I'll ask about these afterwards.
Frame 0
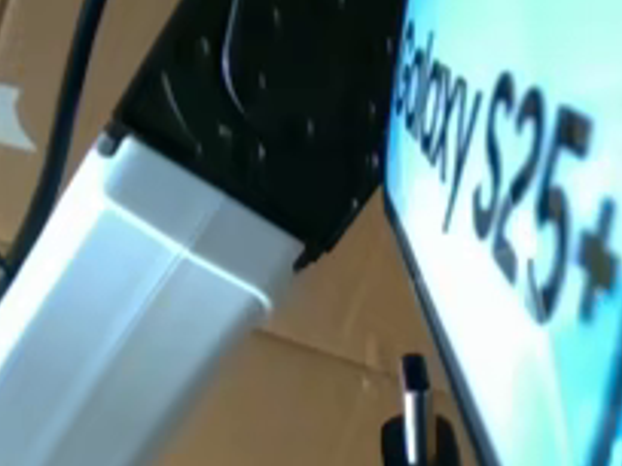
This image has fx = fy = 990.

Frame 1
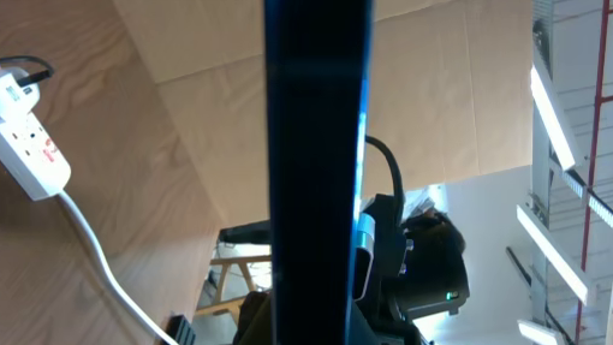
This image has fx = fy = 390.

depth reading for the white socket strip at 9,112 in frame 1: 40.2 centimeters.
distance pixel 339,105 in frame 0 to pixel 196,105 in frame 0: 3.1 centimeters.
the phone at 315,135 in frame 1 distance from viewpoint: 4.9 centimeters.
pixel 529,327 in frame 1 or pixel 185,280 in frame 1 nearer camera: Pixel 185,280 in frame 1.
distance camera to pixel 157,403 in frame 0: 24.2 centimeters.
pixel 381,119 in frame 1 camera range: 86.0 centimeters.
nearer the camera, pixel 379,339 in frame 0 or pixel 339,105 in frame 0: Pixel 339,105 in frame 0.
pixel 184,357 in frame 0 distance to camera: 23.7 centimeters.
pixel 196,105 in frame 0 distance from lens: 21.7 centimeters.
